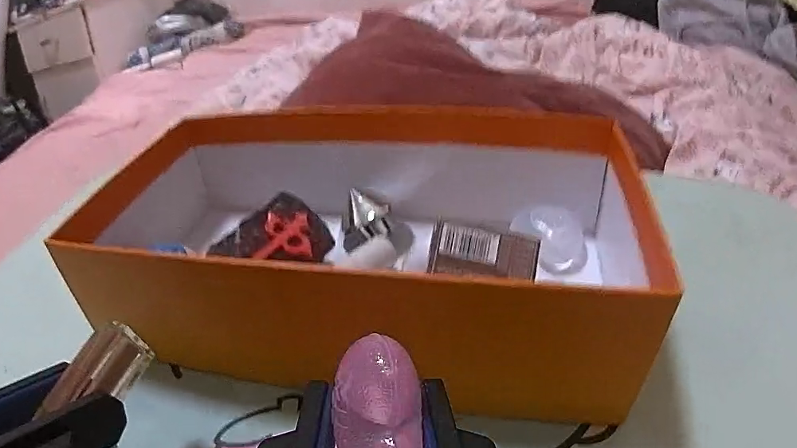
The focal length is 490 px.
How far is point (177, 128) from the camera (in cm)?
28.2
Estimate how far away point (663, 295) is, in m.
0.128
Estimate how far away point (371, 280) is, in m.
0.151
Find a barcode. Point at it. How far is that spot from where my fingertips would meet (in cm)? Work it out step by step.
Where the fingertips would meet: pixel (377, 404), depth ≈ 12.9 cm
Barcode: pixel (482, 247), depth ≈ 18.2 cm
Ahead = object depth - fingertip depth = 18.2 - 12.9 = 5.3 cm
Right of the fingertips ≈ 4.0 cm
Down from the fingertips ≈ -4.5 cm
Total distance = √(ahead² + right² + down²) = √(5.3² + 4.0² + (-4.5)²) = 8.0 cm
